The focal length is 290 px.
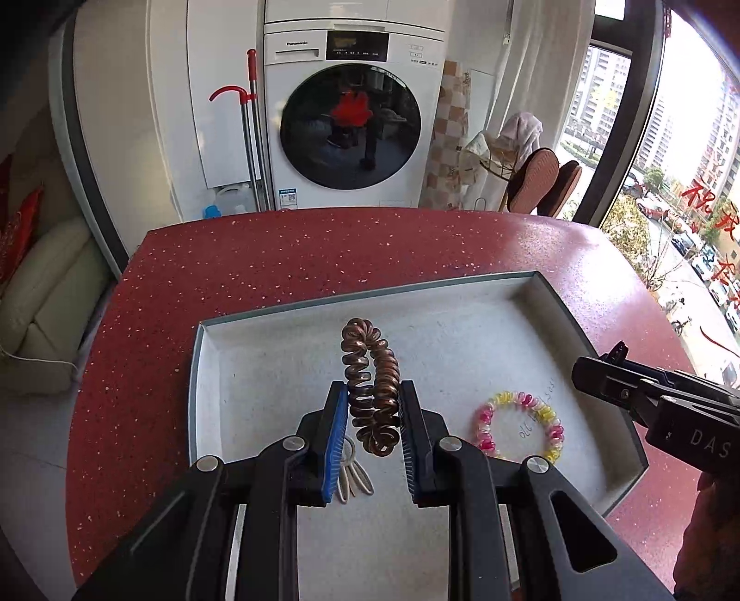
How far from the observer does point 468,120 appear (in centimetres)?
93.1

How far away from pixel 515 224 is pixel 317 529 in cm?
41.1

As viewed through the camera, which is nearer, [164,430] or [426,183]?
[164,430]

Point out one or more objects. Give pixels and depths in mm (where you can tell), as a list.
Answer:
- brown coil hair tie (370, 370)
- red table (278, 250): 279 mm

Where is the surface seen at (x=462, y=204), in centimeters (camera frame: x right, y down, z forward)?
(40.4, -51.0, 118.4)

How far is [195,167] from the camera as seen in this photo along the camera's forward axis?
756mm

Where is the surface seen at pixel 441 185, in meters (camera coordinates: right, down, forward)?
(0.301, -0.574, 1.136)

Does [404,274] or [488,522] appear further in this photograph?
[404,274]

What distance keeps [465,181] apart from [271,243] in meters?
0.81

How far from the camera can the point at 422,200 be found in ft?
4.02

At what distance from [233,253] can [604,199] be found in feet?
3.51

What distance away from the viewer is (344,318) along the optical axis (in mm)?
213

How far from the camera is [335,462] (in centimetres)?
8.0

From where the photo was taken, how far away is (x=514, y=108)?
74.6 centimetres

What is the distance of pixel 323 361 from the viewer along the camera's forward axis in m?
0.20

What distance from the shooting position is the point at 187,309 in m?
0.22

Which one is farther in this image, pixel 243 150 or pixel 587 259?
pixel 243 150

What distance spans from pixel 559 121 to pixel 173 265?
44.05 inches
